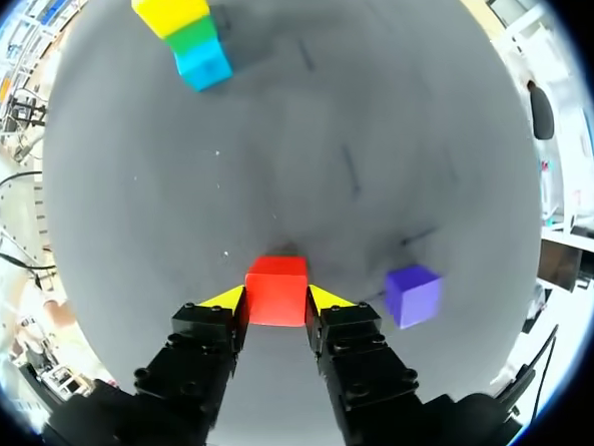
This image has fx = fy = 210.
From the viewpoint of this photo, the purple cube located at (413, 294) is 11.1 cm away.
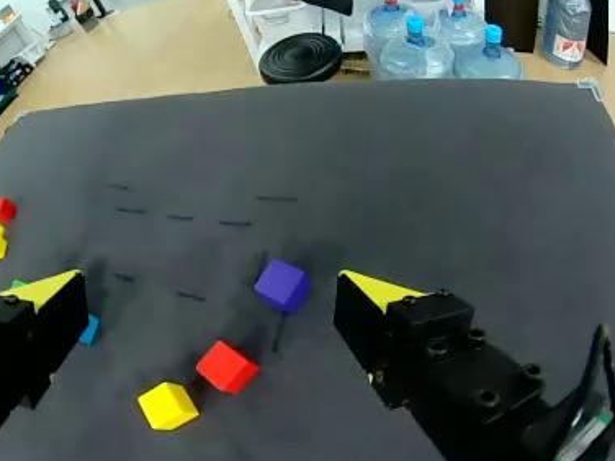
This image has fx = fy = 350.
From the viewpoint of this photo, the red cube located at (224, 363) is 24.1 cm away.
